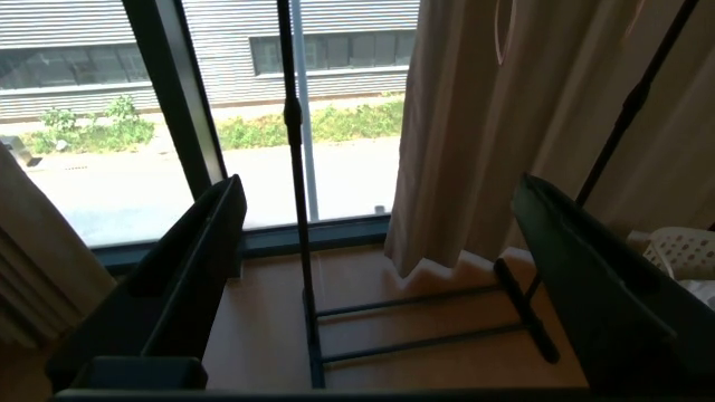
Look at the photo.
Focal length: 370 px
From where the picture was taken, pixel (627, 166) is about 1187 mm away.
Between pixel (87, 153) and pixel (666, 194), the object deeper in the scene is pixel (666, 194).
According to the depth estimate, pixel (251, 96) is 1114 mm from the camera.
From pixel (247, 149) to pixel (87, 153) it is 478 mm.
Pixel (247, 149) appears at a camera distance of 1226 mm.
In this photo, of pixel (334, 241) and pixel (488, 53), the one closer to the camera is pixel (488, 53).
